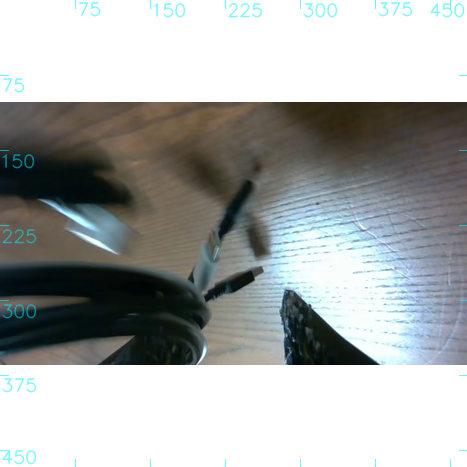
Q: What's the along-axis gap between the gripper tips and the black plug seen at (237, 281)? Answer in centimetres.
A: 8 cm ahead.
